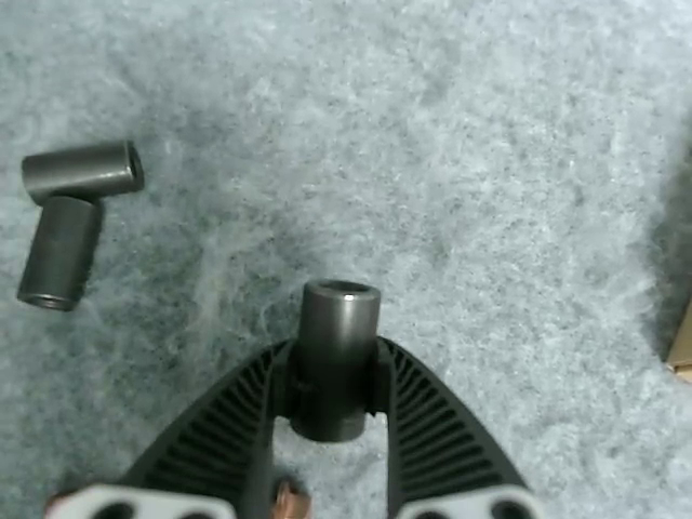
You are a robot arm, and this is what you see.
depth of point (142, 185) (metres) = 0.17
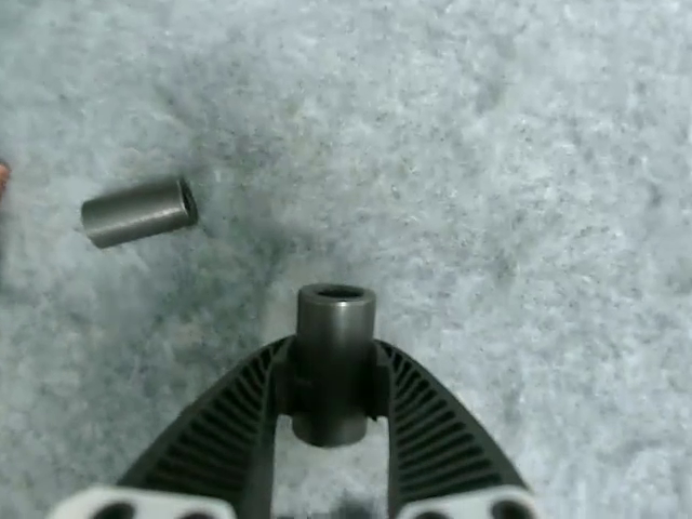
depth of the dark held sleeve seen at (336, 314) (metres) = 0.11
